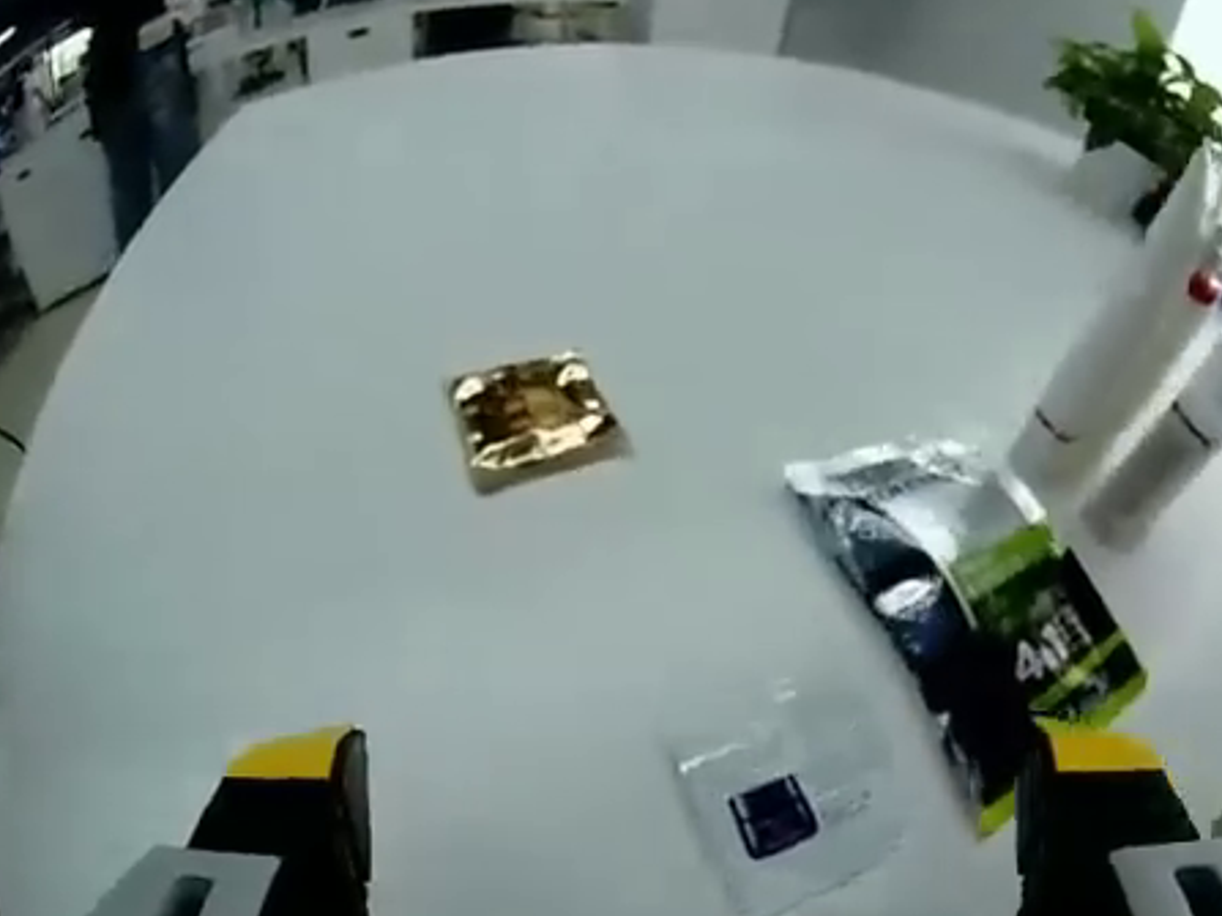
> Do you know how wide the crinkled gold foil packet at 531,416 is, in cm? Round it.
About 6 cm
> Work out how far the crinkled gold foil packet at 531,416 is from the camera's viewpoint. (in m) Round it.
About 0.23 m
